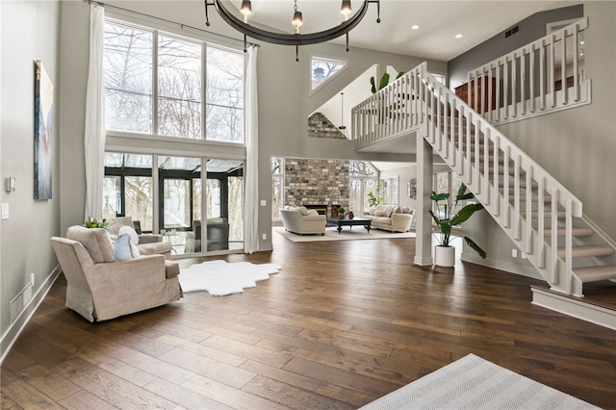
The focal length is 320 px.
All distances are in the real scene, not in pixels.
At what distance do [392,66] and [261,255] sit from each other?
601 cm

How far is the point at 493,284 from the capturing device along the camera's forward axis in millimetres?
4281

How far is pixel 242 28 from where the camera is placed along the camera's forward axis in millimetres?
3074

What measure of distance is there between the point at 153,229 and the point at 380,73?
22.2 ft

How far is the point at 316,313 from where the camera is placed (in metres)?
3.23

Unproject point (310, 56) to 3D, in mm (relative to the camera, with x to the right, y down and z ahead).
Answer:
(57, -3505, 7512)

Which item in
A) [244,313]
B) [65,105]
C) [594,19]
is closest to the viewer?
[244,313]

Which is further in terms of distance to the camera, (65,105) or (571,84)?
(571,84)

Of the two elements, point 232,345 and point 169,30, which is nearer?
point 232,345

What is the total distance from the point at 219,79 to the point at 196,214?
2.85 meters

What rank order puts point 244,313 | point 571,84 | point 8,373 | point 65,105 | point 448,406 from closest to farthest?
1. point 448,406
2. point 8,373
3. point 244,313
4. point 65,105
5. point 571,84

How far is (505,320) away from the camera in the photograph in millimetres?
3012

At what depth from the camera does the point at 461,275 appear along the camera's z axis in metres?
4.77

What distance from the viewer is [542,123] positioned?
4.62 metres

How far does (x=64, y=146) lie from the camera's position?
512cm

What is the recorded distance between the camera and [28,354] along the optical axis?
2.37 meters

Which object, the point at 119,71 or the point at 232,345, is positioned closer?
the point at 232,345

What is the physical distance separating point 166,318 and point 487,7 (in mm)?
7896

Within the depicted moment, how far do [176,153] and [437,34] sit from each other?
21.3 ft

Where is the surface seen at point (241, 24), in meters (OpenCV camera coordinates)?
(-0.64, -1.72, 3.04)

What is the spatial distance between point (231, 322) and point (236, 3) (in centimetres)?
620

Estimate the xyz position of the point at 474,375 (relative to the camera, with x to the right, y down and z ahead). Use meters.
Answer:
(1.08, 1.11, 2.06)

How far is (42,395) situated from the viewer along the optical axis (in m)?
1.88
